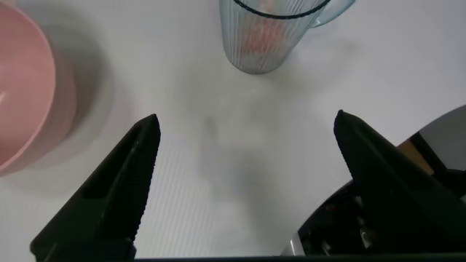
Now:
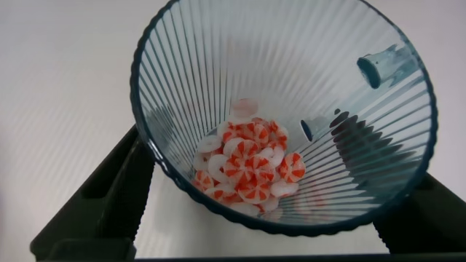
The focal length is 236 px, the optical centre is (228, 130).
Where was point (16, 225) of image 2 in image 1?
[121, 72]
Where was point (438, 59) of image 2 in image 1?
out of view
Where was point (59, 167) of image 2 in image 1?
[138, 40]
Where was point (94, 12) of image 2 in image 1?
out of view
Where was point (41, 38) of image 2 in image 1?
out of view
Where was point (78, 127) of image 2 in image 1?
[145, 16]
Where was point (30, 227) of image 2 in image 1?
[129, 73]
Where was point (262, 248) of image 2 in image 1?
[263, 86]
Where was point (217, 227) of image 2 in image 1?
[237, 74]
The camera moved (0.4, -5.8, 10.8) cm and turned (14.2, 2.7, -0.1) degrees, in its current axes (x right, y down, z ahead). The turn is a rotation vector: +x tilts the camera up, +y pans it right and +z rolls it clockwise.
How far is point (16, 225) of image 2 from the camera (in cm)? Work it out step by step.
In image 1: (121, 72)
Lens distortion: small
Corrected for the turn = (121, 72) rotated by (-14.2, -2.7, 0.1) degrees = (111, 131)
Shift in x = 111 - 16 = 95 px
Pixels from centre = 111 - 228 = -117 px
Depth = (focal length × move right - pixels from centre × move ahead) / shift = (236 × 0.4 - (-117) × 10.8) / 95 = (94.4 - (-1263.6)) / 95 = 1358 / 95 = 14.3 cm
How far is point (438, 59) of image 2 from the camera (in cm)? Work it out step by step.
In image 1: out of view, so can't triangulate
Estimated depth ≈ 22.4 cm
